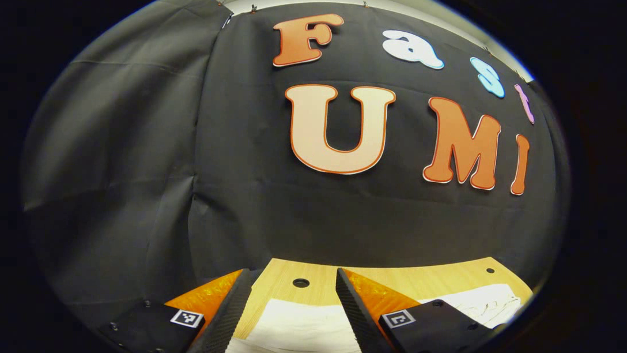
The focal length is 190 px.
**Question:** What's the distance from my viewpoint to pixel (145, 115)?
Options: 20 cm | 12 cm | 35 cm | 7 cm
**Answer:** 35 cm

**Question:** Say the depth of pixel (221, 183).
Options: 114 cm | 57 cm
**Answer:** 57 cm

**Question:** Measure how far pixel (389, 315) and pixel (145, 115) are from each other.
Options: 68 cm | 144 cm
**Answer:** 68 cm

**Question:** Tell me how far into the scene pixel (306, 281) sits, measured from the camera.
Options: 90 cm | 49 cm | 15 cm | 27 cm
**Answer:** 49 cm

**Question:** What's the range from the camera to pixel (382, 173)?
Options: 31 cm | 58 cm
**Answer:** 58 cm

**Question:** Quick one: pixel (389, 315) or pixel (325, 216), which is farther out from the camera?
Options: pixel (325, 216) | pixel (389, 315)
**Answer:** pixel (325, 216)

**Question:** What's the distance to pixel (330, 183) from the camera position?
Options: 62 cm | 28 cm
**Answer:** 62 cm

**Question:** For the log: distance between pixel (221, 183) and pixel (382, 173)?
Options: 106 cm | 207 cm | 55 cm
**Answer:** 55 cm

